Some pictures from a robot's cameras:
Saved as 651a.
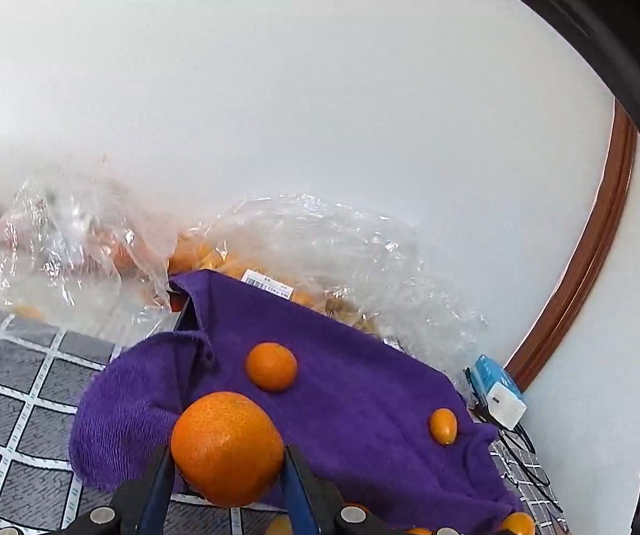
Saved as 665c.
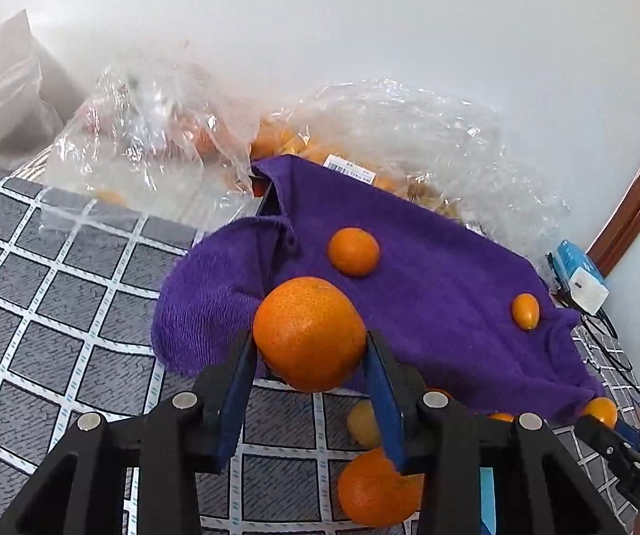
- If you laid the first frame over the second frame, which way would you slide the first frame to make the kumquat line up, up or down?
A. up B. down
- A.
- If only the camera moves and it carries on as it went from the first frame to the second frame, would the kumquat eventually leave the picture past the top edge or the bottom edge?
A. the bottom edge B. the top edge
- B.
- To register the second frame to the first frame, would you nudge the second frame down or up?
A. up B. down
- B.
